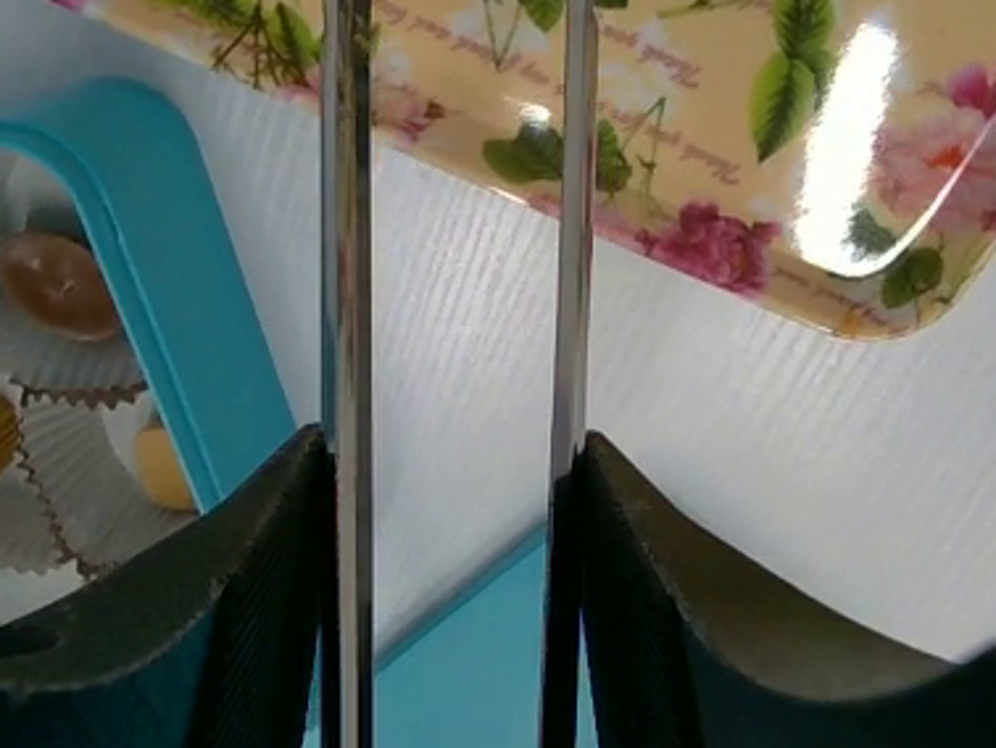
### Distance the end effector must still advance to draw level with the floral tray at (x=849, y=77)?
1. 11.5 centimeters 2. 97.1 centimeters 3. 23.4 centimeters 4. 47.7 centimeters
1

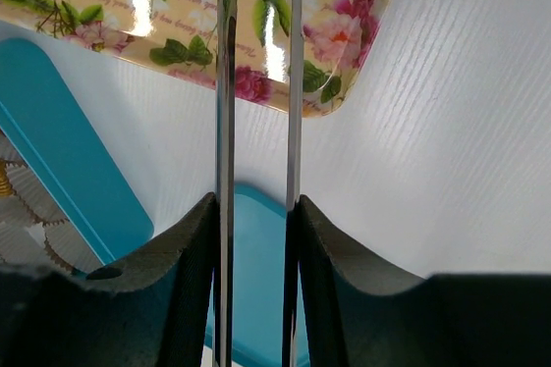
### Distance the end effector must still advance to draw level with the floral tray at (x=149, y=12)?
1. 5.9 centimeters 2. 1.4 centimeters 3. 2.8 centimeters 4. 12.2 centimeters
4

